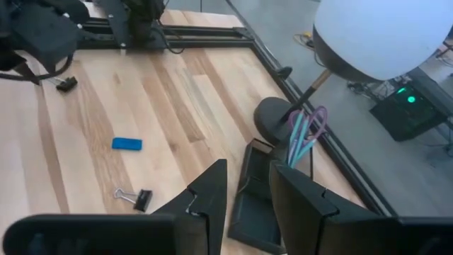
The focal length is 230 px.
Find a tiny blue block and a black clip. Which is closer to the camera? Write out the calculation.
Tiny blue block: at (122, 144), depth: about 41.2 cm
Black clip: at (140, 202), depth: about 36.8 cm
Comparison: 36.8 < 41.2
Closer: black clip
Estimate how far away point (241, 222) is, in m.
0.416
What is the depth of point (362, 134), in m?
2.400
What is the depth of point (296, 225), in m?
0.075
